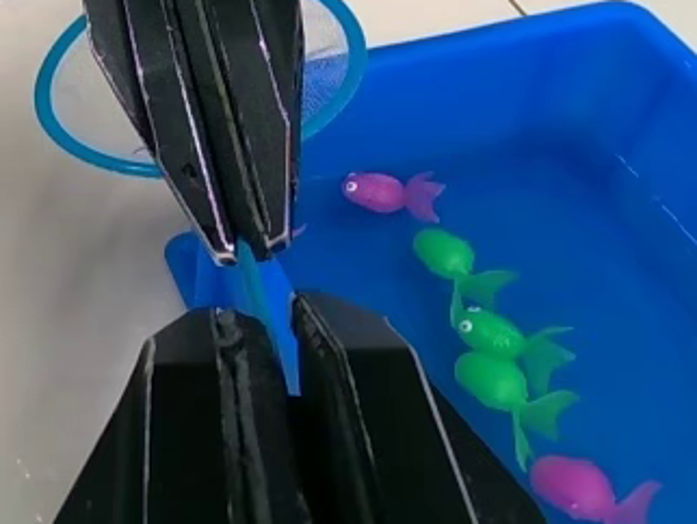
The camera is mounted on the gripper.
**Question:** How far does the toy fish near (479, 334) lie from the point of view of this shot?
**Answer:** The toy fish near (479, 334) appears at a camera distance of 26.7 centimetres.

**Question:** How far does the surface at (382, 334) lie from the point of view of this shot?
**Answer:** The surface at (382, 334) appears at a camera distance of 8.0 centimetres.

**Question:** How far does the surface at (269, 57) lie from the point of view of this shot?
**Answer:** The surface at (269, 57) appears at a camera distance of 12.6 centimetres.

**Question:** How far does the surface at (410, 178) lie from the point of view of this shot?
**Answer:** The surface at (410, 178) appears at a camera distance of 31.4 centimetres.

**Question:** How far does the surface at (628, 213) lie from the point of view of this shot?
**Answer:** The surface at (628, 213) appears at a camera distance of 32.2 centimetres.

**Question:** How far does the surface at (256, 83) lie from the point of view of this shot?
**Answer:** The surface at (256, 83) appears at a camera distance of 12.4 centimetres.

